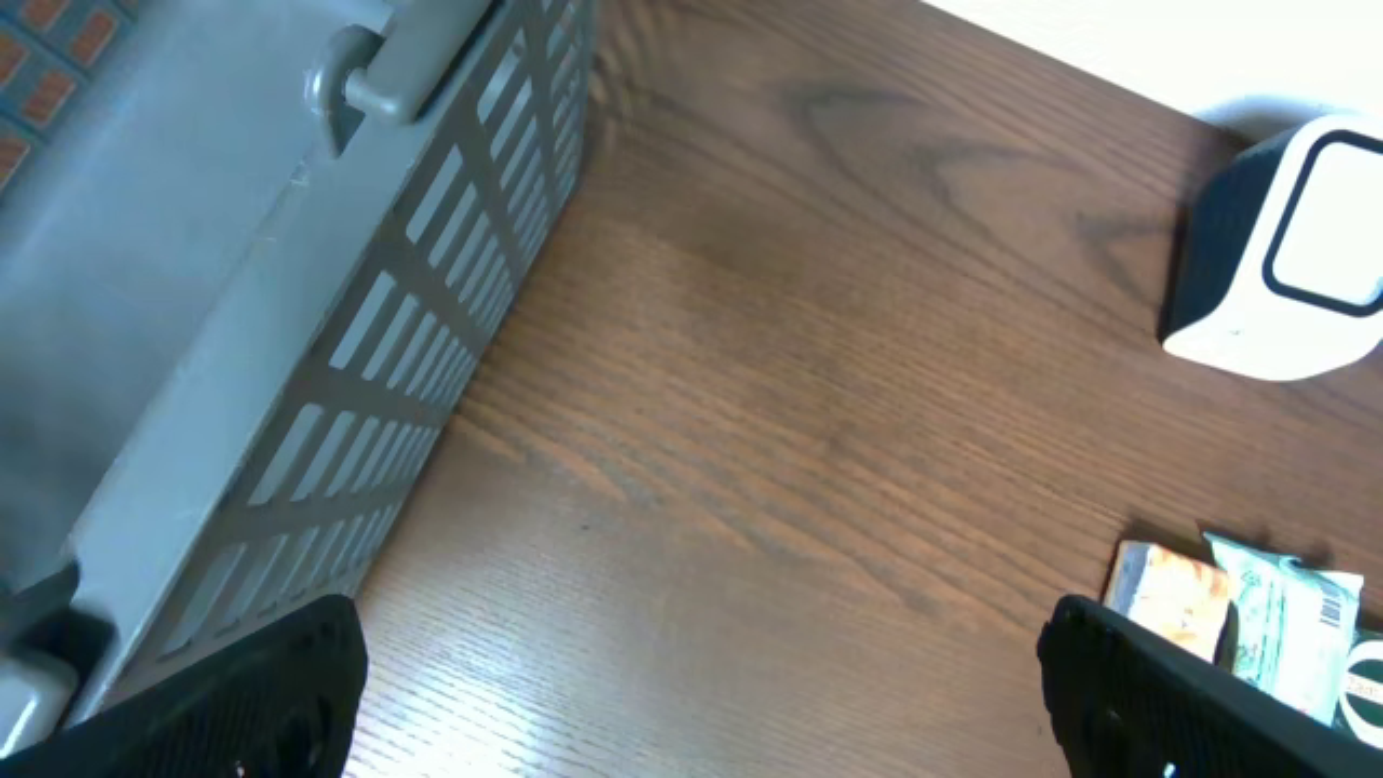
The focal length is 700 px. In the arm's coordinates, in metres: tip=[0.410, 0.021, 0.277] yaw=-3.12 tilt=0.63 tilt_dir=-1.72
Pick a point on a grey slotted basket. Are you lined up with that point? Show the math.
Grey slotted basket: pixel (286, 532)
Where the gripper would land, going straight down: (630, 540)
Offset right in the image ~ -0.099 m
Offset up in the image ~ 0.010 m
Image right, in the arm's axes = (cos(yaw), sin(yaw)) = (cos(-3.12), sin(-3.12)) = (-1.000, -0.022)
Image up, in the arm's axes = (-sin(yaw), cos(yaw)) = (0.022, -1.000)
Move = offset right * image right + offset up * image up = -0.099 * (-1.000, -0.022) + 0.010 * (0.022, -1.000) = (0.099, -0.008) m
New position = tip + move = (0.410, 0.021) + (0.099, -0.008) = (0.509, 0.013) m
Distance to move = sqrt(0.099**2 + (-0.008)**2) = 0.099 m
Lined up (within 0.02 m)? 0.099 >= 0.02, so no
